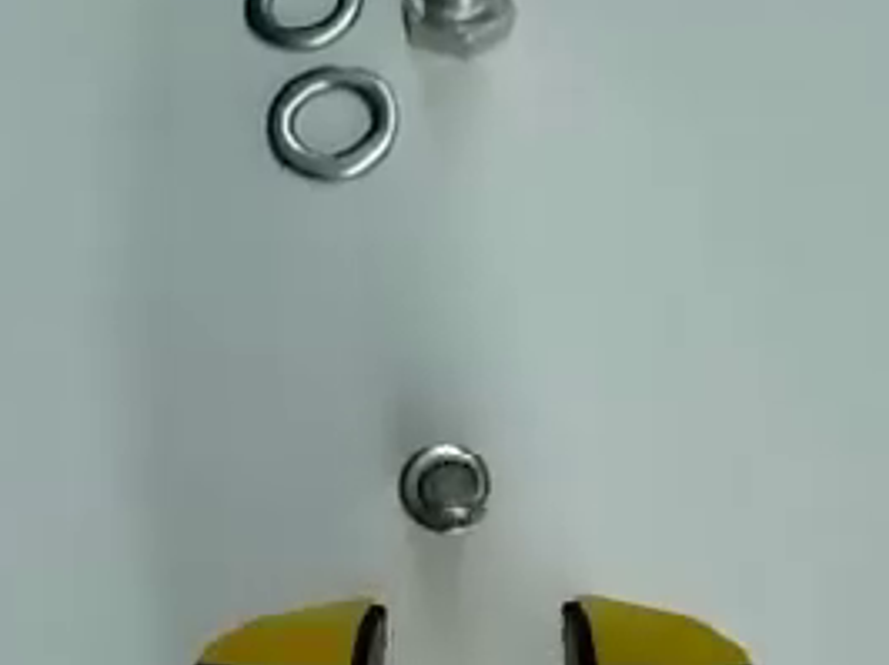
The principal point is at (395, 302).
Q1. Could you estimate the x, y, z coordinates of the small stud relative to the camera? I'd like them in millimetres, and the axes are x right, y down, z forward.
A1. (0, 47, 168)

